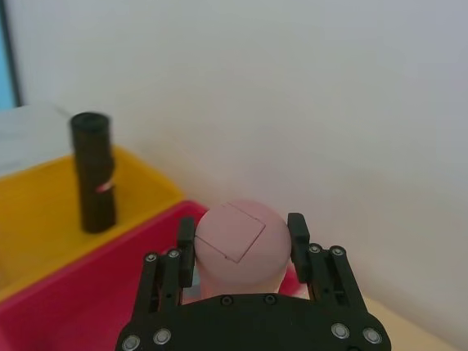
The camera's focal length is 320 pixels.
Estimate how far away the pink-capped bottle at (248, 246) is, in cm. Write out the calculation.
Actual span ≈ 4.7 cm
Edge pixels: (196, 251), (290, 243)
Span in the image = √((290 − 196)² + (251 − 243)²) = 94 px
Distance from the camera = focal length × actual span / span in the image = 320 × 4.7 / 94 = 16.0 cm
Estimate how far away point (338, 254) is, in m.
0.146
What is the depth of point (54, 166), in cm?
38.1
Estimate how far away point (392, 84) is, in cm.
23.5
